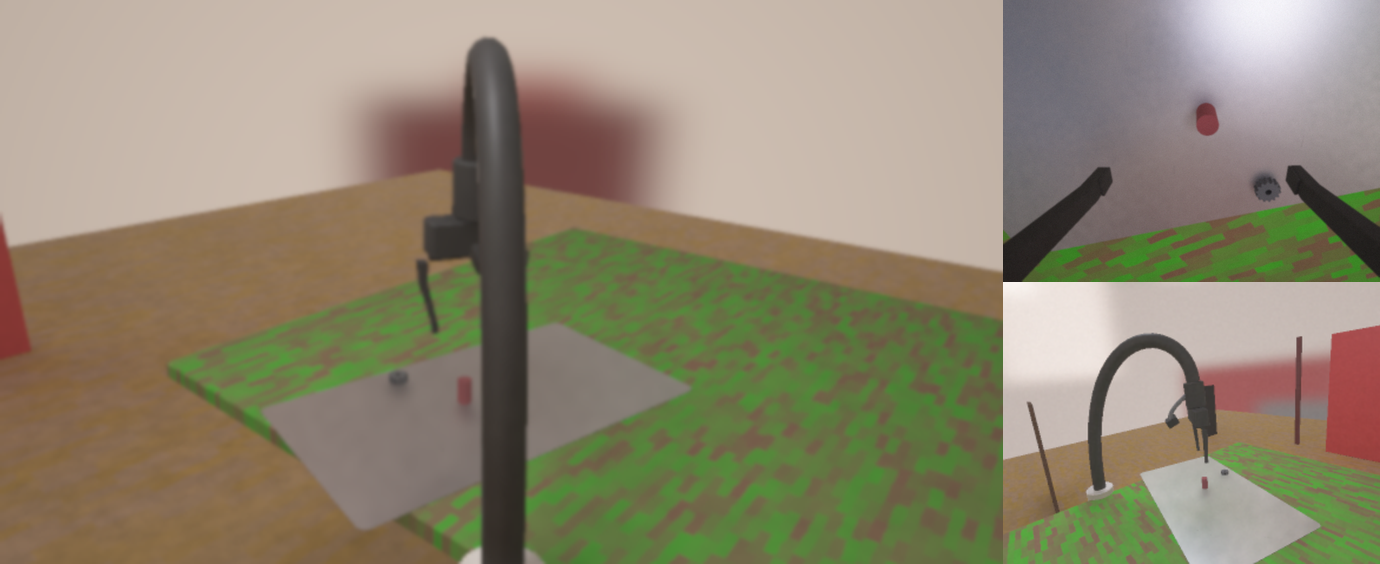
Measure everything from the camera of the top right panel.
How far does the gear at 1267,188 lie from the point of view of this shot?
280 mm
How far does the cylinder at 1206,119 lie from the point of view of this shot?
215 mm
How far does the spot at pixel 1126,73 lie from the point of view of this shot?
233 mm
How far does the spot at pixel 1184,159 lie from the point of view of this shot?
277 mm
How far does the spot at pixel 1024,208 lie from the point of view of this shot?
314 mm
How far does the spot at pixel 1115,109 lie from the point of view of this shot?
250 mm
